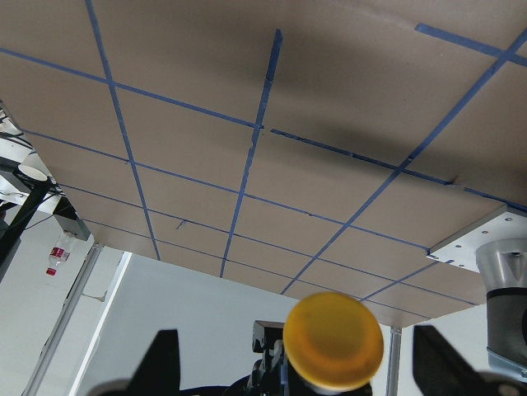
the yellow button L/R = right
